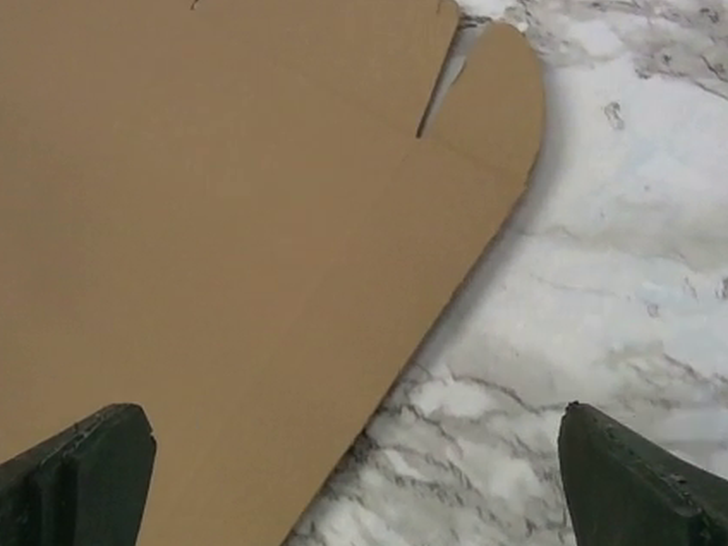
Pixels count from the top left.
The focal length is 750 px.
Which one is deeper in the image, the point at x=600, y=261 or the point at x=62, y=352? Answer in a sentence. Between the point at x=62, y=352 and the point at x=600, y=261, the one lying at greater depth is the point at x=62, y=352.
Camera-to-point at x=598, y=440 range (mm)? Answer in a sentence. Relative to the camera, the point at x=598, y=440 sits at a depth of 119 mm.
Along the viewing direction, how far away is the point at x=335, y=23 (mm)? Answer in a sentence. The photo places the point at x=335, y=23 at a depth of 366 mm.
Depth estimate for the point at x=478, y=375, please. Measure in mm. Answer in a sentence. The camera is separated from the point at x=478, y=375 by 282 mm.
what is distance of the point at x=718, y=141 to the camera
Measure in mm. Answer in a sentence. The distance between the lens and the point at x=718, y=141 is 262 mm.
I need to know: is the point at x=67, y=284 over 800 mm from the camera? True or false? False.
